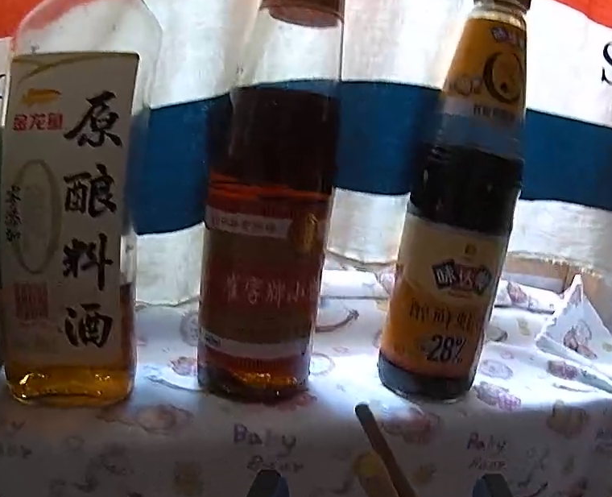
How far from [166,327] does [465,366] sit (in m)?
0.183

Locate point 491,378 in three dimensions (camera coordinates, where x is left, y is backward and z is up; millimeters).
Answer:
(-122, -300, -83)

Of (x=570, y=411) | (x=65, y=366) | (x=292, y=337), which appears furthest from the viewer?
(x=570, y=411)

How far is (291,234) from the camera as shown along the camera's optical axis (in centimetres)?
22.8

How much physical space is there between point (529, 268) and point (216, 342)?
32.7cm

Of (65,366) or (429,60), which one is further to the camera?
(429,60)

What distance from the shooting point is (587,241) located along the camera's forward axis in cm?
32.3

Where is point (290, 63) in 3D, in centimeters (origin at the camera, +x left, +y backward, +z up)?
(0.9, -22.3, 8.8)

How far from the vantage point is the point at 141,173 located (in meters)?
0.234

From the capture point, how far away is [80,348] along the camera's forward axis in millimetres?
209

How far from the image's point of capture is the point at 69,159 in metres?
0.190

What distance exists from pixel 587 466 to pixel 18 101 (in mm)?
423

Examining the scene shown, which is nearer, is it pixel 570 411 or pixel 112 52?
pixel 112 52

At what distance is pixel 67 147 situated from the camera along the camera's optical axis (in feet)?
0.619

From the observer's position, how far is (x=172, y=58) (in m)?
0.224

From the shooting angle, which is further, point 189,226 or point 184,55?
point 189,226

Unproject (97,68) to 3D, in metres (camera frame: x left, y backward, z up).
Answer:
(0.087, -0.185, 0.078)

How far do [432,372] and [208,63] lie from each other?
0.200m

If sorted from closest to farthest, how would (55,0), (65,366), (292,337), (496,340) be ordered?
(55,0), (65,366), (292,337), (496,340)

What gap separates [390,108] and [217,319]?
0.143 metres

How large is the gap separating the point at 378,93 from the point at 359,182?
51 millimetres

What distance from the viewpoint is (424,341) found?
0.256 m

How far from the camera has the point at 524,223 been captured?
0.326m
